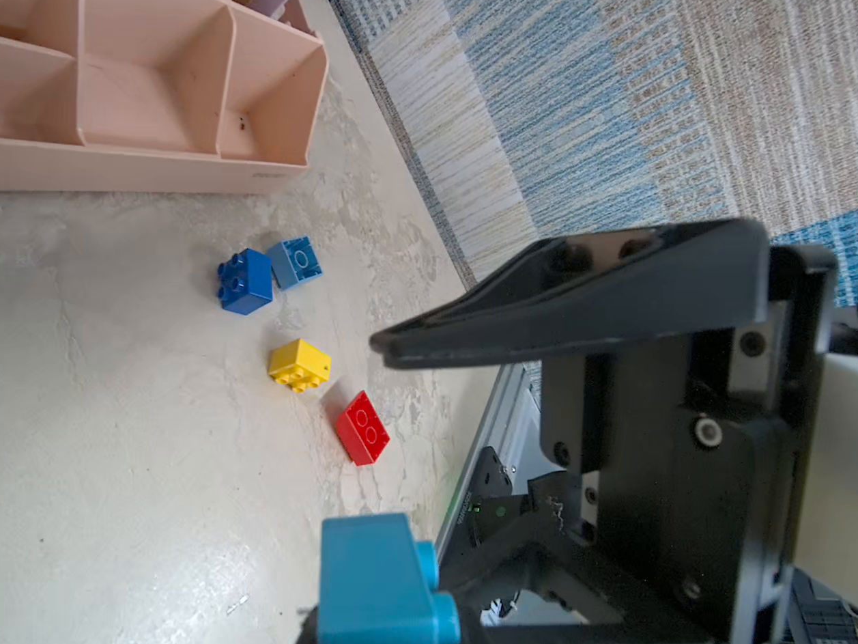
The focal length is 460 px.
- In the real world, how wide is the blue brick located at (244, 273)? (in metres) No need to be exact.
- About 0.03 metres
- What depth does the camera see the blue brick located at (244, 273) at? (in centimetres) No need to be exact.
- About 30 centimetres
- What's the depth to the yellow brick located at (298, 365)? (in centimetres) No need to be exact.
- About 32 centimetres
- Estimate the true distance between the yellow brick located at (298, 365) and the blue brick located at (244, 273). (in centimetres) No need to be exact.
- About 7 centimetres
